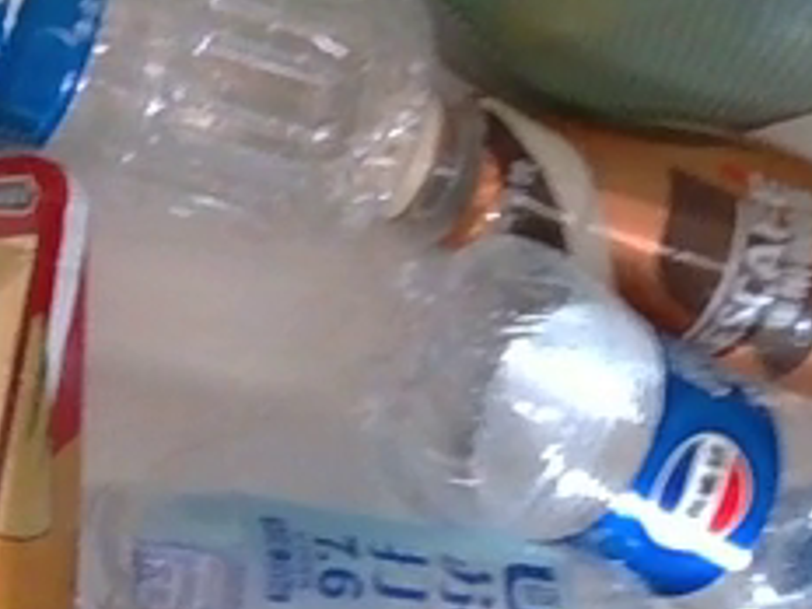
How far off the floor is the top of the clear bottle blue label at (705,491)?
Measured up from the floor, the highest point of the clear bottle blue label at (705,491) is at 5.9 centimeters.
